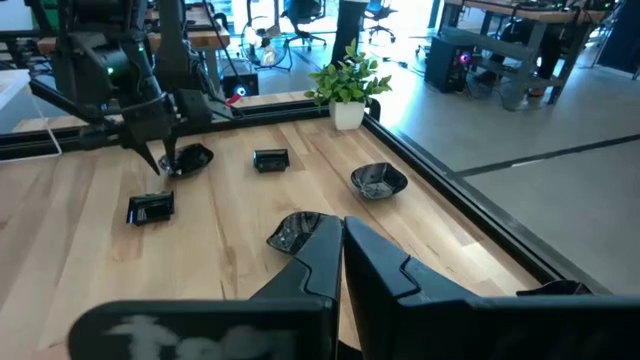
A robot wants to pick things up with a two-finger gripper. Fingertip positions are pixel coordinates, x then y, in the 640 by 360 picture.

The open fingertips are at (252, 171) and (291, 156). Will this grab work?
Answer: Yes

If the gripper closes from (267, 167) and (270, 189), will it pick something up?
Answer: No

